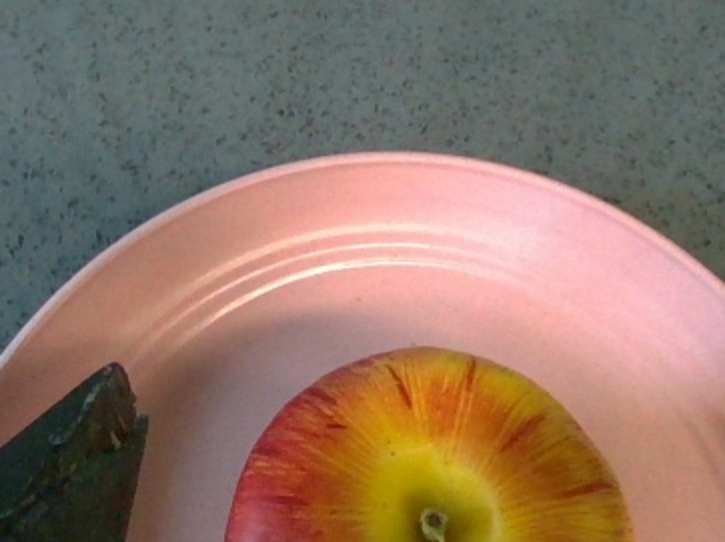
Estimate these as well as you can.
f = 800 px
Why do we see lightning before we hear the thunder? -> Light travels much faster than sound, so the flash reaches us first.
Can you estimate how far the plate at (x=345, y=259) is from the apple at (x=427, y=541) in inches? Round it. Reply in plain English. -> My estimate is 4 in.
Guess how far the apple at (x=427, y=541) is from the lens. Measure in inches. Round it. Reply in plain English. -> It's 5 in away.
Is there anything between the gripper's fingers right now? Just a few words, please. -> Nothing that can be seen
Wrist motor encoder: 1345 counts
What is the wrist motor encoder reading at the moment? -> The wrist motor encoder reads 1345 counts.
Which is the far one, the plate at (x=345, y=259) or the surface at (x=329, y=101)? Reply in plain English. -> The surface at (x=329, y=101), I'd say.
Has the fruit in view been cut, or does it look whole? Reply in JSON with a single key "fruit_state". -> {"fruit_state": "whole"}
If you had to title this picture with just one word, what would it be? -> Apple
how far is it the surface at (x=113, y=27) to the surface at (x=253, y=525)
Measure in inches. Round it. Reply in plain English. -> They're about 8 in apart.
